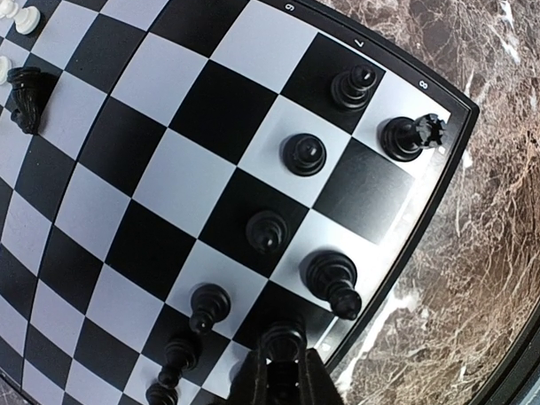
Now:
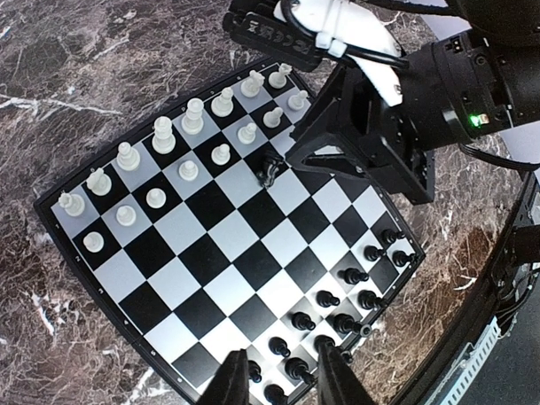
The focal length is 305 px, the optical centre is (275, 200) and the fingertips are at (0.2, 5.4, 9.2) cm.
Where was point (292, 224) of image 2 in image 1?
[92, 172]
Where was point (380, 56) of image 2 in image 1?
out of view
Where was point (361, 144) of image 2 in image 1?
out of view
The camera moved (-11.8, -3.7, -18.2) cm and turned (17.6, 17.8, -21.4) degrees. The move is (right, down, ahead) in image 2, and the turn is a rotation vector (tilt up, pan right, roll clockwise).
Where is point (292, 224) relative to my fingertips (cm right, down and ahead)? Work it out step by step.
Match in image 1: (92, 172)
Lens distortion: significant, but it mostly cancels in the depth
With the camera's turn undone = (92, 172) rotated by (-17.6, -17.8, 21.4) degrees = (-52, 167)
Disparity in x = -52 − 292 = -344 px
Pixels from centre = -52 − 275 = -327 px
Depth = (focal length × move right − pixels from centre × move ahead) ÷ disparity = (305 × (-11.8) − (-327) × (-18.2)) ÷ (-344) = (-3599 − 5951.4) ÷ (-344) = -9550.4 ÷ (-344) = 27.8 cm
Right of the camera = (x − centre x) × depth ÷ focal length = (292 − 275) × 27.8 ÷ 305 = 1.5 cm
Down from the camera = (y − centre y) × depth ÷ focal length = (224 − 200) × 27.8 ÷ 305 = 2.2 cm
From the fingertips = (right, down, depth) − fingertips = (1.5, 2.2, 27.8) − (0.2, 5.4, 9.2) = (1.3, -3.2, 18.6) cm
Between the fingers? no
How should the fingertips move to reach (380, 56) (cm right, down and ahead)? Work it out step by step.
Match in image 1: out of view, so can't triangulate
Depth ≈ 12.8 cm
Right of the camera ≈ 5.0 cm
Down from the camera ≈ -6.9 cm
From the fingertips = (right, down, depth) − fingertips = (5.0, -6.9, 12.8) − (0.2, 5.4, 9.2) = (4.8, -12.3, 3.6) cm
Between the fingers? no
